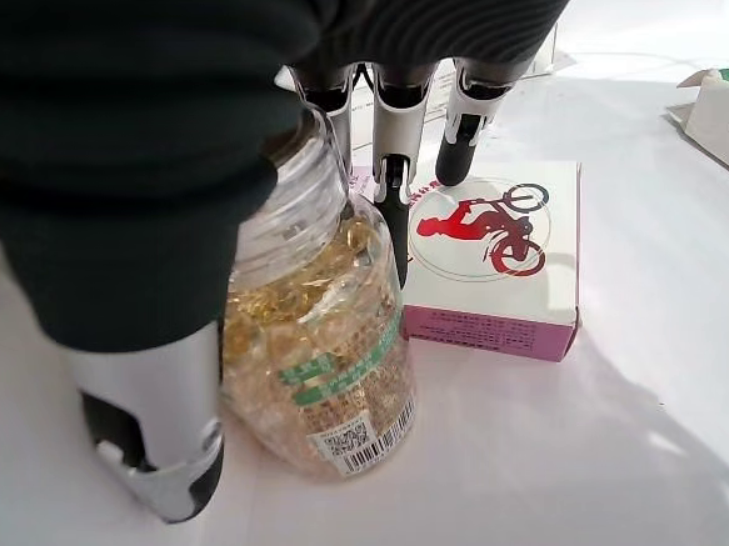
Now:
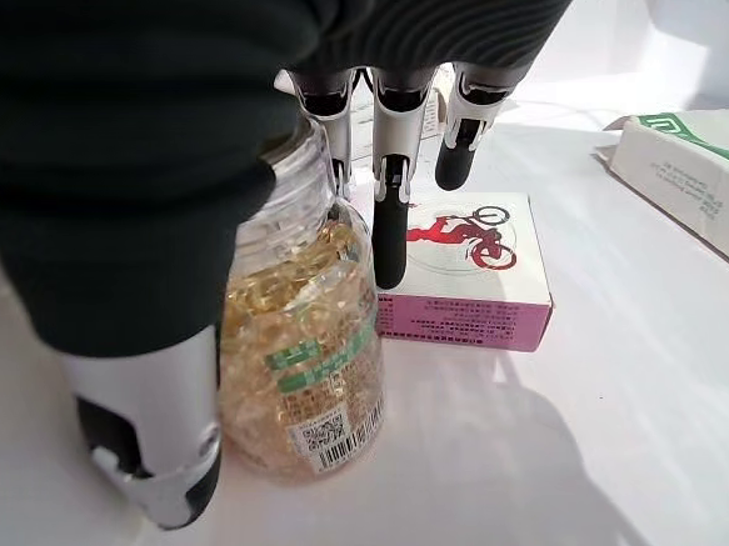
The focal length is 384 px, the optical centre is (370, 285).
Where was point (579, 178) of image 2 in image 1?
[645, 143]
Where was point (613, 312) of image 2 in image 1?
[669, 306]
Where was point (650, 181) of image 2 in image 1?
out of view
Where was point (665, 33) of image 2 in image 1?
out of view
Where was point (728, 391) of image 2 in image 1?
out of view
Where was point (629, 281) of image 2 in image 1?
[693, 269]
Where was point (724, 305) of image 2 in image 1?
out of view
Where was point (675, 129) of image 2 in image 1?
out of view
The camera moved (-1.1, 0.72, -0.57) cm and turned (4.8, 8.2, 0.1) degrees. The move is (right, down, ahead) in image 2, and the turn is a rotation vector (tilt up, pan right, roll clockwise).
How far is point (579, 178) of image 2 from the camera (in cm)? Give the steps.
Same point in image 1: (645, 143)
Lens distortion: small
With the camera's turn undone = (645, 143) rotated by (-4.8, -8.2, -0.1) degrees = (563, 188)
Shift in x = 563 − 579 = -16 px
Pixels from centre = 563 − 370 = 193 px
Depth = (focal length × move right − pixels from centre × move ahead) / shift = (384 × (-1.1) − 193 × (-0.57)) / (-16) = (-422.4 − (-110.01)) / (-16) = -312.39 / (-16) = 19.5 cm
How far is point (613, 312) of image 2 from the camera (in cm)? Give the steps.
Same point in image 1: (669, 306)
Lens distortion: small
With the camera's turn undone = (669, 306) rotated by (-4.8, -8.2, -0.1) degrees = (591, 335)
Shift in y = 335 − 312 = 23 px
Pixels from centre = 335 − 285 = 50 px
Depth = (focal length × move down − pixels from centre × move ahead) / shift = (384 × 0.72 − 50 × (-0.57)) / 23 = (276.48 − (-28.5)) / 23 = 304.98 / 23 = 13.3 cm
